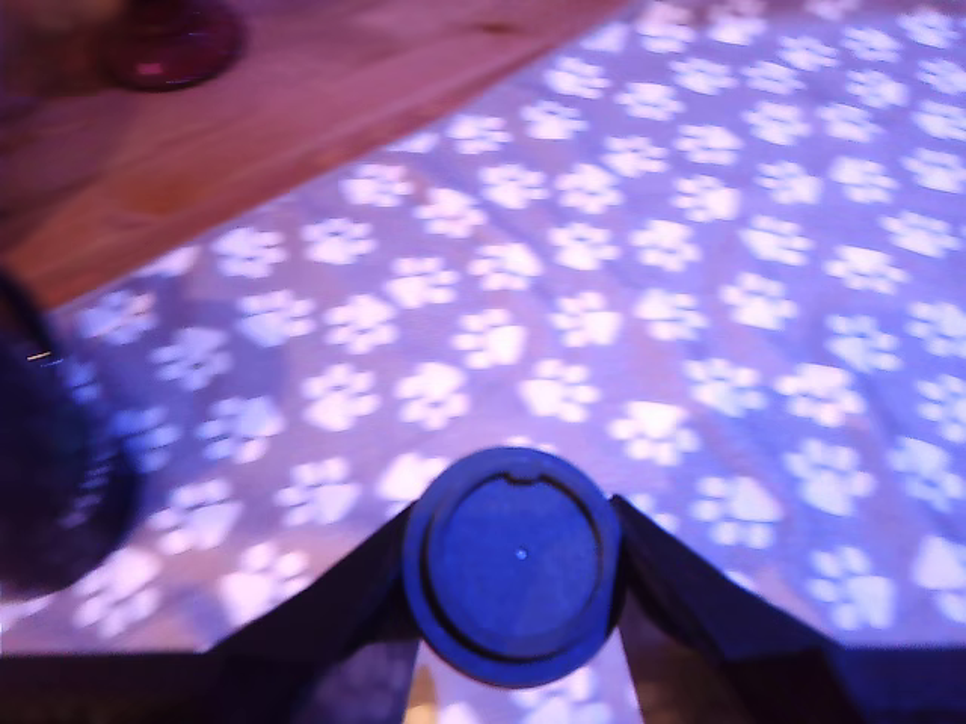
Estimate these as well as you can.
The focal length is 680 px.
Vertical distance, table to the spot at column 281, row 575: 0 millimetres.
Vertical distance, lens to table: 271 millimetres.
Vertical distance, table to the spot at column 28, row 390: 79 millimetres.
